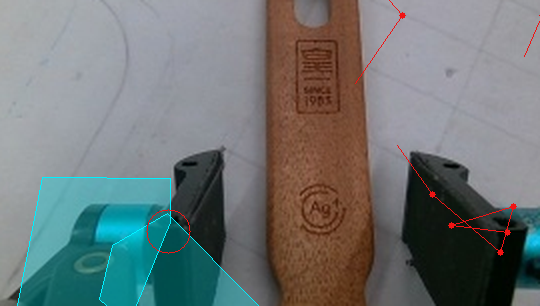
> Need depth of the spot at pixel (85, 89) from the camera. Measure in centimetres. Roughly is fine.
12 centimetres
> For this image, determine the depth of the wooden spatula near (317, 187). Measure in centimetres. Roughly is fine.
10 centimetres
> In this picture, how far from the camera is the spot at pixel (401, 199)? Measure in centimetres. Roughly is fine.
11 centimetres
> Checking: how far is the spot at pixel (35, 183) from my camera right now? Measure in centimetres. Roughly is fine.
11 centimetres
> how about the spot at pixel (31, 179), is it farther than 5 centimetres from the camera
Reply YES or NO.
YES
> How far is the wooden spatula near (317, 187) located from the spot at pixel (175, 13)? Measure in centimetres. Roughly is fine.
6 centimetres
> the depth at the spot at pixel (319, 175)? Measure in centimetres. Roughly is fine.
10 centimetres
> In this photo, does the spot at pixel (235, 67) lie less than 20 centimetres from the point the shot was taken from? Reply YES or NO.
YES
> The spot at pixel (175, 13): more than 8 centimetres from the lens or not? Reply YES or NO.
YES
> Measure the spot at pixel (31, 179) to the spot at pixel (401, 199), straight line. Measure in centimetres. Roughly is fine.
9 centimetres
